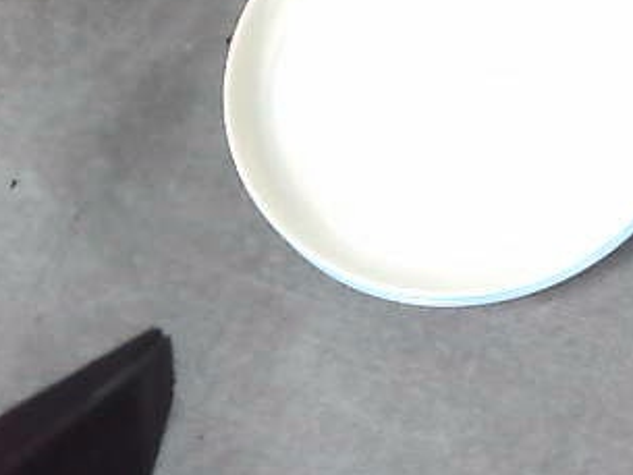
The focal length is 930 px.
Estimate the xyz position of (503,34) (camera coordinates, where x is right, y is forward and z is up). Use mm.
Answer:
(83, 409, 91)

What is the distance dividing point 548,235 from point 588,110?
59 mm

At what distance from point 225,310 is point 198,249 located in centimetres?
3.3

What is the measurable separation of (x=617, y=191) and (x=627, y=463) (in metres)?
0.101

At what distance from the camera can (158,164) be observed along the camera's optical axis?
451mm

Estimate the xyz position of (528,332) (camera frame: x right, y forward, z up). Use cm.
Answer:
(8.2, 36.2, -3.8)

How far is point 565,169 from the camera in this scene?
37.5 centimetres

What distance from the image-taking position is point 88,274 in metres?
0.442

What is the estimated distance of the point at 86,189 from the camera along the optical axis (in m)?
0.460

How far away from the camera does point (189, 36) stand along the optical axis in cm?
47.3

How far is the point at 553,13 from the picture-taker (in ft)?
1.327

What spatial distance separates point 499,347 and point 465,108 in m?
0.106

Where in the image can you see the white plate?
[468, 81]

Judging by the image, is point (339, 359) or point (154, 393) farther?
point (339, 359)

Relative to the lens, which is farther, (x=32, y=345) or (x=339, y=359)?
(x=32, y=345)

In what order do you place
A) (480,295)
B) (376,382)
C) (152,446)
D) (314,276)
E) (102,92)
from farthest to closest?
(102,92) > (314,276) > (376,382) > (480,295) > (152,446)

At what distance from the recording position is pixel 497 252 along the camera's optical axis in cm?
37.1

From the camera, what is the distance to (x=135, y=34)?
19.08 inches
